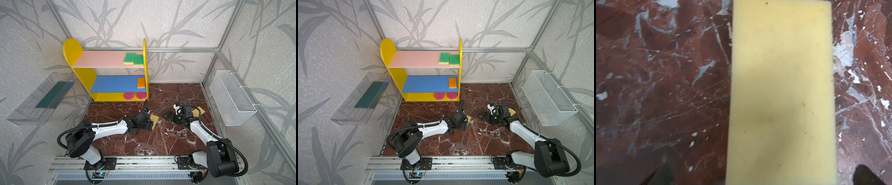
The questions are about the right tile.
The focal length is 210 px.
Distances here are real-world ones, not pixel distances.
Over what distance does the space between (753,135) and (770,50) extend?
5.2 cm

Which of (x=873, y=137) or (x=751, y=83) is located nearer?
(x=751, y=83)

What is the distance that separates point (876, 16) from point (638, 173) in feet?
0.688

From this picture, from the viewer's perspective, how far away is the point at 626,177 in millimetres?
150

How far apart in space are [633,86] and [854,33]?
0.559 feet

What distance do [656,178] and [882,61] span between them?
173mm

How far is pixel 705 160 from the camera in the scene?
153 mm

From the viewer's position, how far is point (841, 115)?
16.0cm

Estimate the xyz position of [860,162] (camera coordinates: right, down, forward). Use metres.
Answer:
(0.088, 0.048, 0.160)

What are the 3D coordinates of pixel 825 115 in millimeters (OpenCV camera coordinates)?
(55, 14, 140)

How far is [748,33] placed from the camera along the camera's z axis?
13.6cm

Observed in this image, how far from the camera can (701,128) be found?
0.153 meters

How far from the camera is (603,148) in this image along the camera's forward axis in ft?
0.489

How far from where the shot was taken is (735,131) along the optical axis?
0.441ft

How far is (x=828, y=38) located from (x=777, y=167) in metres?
0.087

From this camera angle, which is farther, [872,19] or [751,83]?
[872,19]

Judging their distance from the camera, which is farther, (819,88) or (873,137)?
(873,137)

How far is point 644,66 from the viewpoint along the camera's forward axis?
151 mm

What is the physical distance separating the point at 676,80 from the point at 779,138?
0.080 meters

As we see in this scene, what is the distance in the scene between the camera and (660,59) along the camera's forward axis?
0.497ft

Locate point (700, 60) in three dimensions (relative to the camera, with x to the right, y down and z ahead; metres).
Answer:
(-0.031, -0.023, 0.153)
